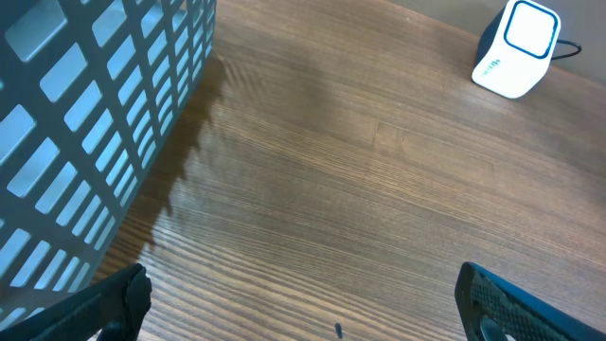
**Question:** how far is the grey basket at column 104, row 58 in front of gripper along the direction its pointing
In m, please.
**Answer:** 0.088 m.

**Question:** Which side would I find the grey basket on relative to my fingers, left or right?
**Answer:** Left.

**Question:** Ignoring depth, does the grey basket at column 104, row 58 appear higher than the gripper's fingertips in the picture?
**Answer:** Yes.

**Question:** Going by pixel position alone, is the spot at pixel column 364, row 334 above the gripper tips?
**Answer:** No.

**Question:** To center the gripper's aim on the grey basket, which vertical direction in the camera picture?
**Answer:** Up.

